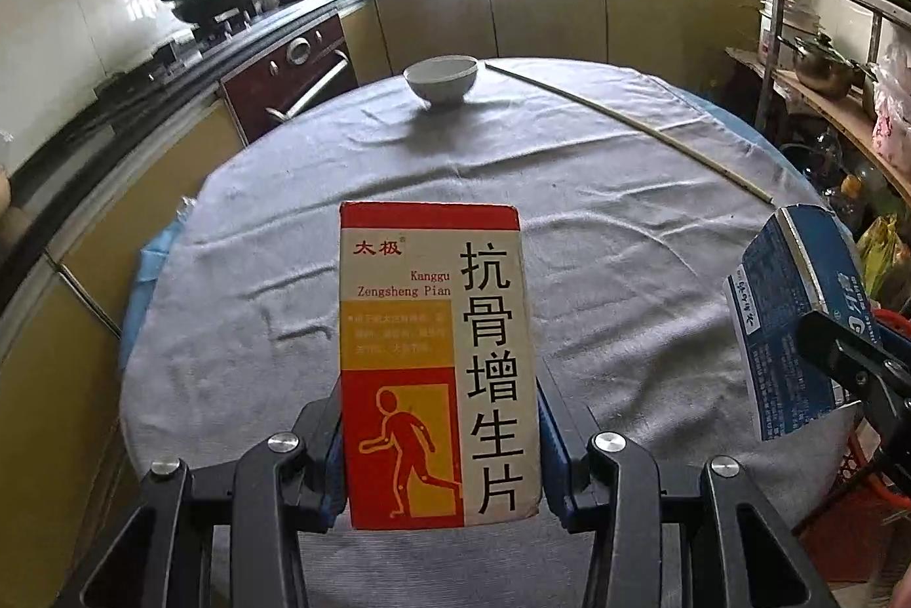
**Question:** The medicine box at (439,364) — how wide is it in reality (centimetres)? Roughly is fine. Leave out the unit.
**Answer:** 5

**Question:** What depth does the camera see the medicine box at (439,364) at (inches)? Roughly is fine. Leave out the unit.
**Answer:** 4

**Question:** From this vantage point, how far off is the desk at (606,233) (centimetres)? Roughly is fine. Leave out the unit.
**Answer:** 34

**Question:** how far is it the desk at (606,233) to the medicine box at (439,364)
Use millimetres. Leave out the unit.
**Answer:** 300

